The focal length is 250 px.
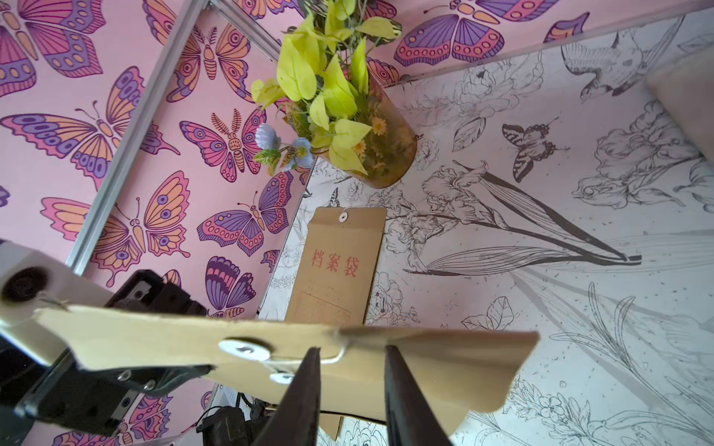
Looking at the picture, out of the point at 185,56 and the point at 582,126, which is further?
the point at 185,56

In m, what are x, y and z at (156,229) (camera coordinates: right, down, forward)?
(-0.450, 0.023, 0.580)

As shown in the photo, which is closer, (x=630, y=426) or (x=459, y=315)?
(x=630, y=426)

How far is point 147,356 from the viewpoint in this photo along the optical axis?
0.465 feet

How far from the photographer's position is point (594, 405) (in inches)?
9.72

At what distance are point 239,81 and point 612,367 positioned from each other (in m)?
0.815

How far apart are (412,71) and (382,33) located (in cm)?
30.6

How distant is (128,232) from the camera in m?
0.549

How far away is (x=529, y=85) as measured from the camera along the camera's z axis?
383 mm

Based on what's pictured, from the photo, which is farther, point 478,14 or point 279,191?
point 279,191

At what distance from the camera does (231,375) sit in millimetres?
180

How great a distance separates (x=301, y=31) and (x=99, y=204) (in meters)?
0.496

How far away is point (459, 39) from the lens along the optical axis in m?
0.458

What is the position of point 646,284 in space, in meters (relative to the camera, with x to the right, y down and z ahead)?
(0.292, 0.061, 0.247)

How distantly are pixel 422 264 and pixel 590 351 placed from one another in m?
0.210

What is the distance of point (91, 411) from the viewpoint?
17.5cm

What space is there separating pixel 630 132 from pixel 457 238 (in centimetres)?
22.3

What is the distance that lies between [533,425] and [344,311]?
0.309 meters

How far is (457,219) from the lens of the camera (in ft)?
1.303

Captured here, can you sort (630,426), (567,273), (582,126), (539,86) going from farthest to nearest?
(539,86)
(582,126)
(567,273)
(630,426)

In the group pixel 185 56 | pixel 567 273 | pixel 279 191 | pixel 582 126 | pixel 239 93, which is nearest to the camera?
pixel 567 273

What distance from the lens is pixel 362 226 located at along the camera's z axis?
0.530 meters

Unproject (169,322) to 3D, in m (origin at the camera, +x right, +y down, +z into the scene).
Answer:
(-0.084, 0.045, 0.117)
